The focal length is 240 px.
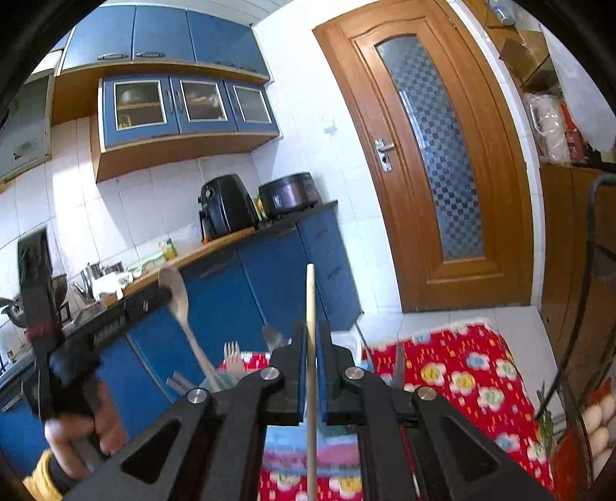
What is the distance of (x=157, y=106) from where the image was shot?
696mm

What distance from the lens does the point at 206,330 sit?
68.8 cm

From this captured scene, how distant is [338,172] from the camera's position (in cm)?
130.1

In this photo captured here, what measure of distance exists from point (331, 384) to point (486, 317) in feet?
4.627

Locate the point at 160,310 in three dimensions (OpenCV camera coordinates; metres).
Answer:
(-0.423, 0.123, 0.571)

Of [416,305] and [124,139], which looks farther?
[416,305]

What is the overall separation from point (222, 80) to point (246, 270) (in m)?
1.125

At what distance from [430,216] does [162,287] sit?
123.0 cm

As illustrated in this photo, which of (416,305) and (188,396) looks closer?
(188,396)

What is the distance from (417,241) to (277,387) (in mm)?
1291

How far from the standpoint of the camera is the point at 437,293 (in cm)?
123.8

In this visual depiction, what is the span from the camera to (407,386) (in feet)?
0.975

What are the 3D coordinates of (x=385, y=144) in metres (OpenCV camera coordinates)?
(0.401, -0.641, 1.066)

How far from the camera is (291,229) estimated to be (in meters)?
1.066

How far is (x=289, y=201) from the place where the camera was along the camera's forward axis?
1.196 m

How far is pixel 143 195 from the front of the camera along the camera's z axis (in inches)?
37.09

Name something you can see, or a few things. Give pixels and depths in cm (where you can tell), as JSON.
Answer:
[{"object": "spoon", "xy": [181, 305], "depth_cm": 21.3}, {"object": "wooden chopstick", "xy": [310, 308]}, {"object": "caddy", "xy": [227, 380]}, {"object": "red flowered cloth", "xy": [474, 370], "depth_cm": 25.8}]

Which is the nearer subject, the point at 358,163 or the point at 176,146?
the point at 176,146
